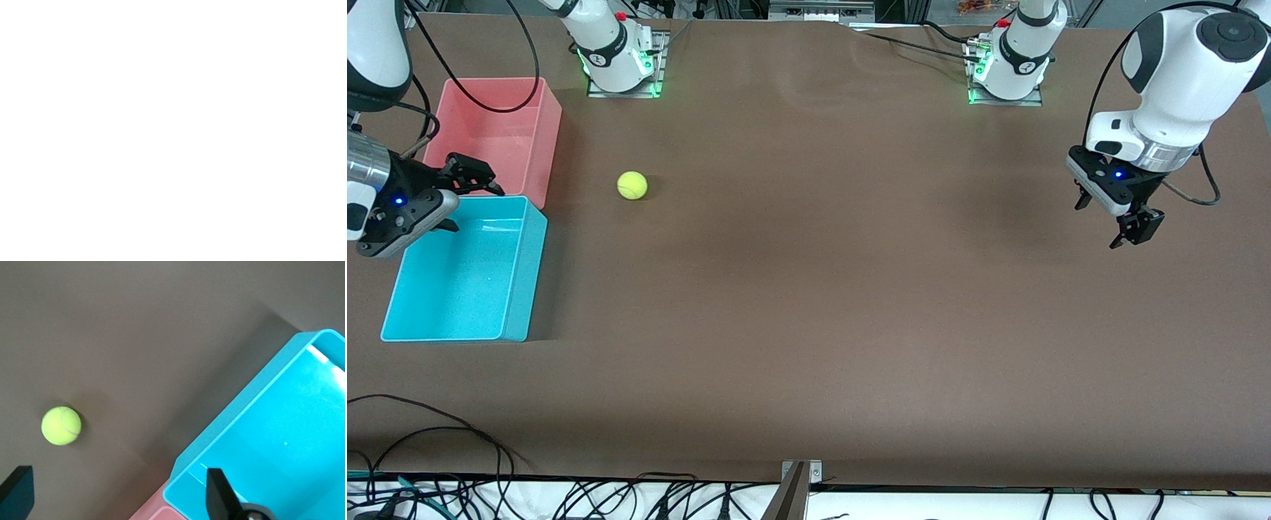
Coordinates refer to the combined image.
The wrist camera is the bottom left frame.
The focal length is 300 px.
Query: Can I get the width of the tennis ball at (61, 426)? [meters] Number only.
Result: 0.069
